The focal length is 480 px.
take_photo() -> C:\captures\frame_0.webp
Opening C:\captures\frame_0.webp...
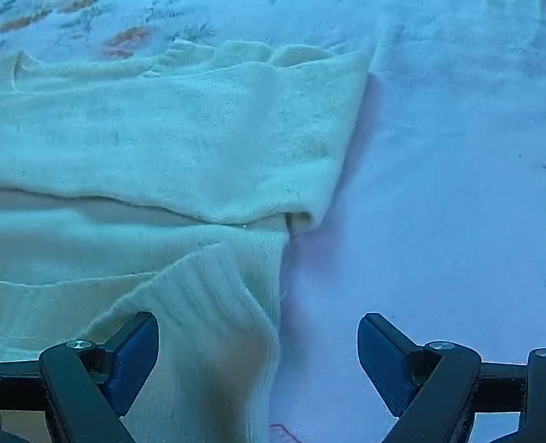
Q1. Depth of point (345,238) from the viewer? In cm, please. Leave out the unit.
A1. 22.6

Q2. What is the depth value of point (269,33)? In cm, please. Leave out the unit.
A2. 37.3

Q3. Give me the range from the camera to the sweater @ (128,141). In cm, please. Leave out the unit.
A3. 27.9

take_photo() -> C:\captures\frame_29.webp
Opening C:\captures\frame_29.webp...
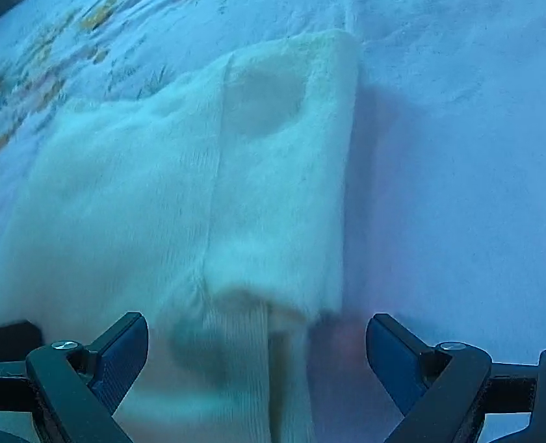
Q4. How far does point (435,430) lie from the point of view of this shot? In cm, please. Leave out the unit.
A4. 6.5

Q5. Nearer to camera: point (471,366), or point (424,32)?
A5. point (471,366)

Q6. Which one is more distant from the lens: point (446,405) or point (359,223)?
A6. point (359,223)

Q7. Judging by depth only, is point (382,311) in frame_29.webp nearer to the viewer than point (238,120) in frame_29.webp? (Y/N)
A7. Y

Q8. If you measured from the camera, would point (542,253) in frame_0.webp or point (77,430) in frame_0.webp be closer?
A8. point (77,430) in frame_0.webp

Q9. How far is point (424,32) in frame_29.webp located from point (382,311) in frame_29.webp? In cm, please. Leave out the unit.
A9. 15.7

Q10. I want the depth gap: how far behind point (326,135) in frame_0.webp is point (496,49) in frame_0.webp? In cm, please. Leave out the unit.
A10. 7.6

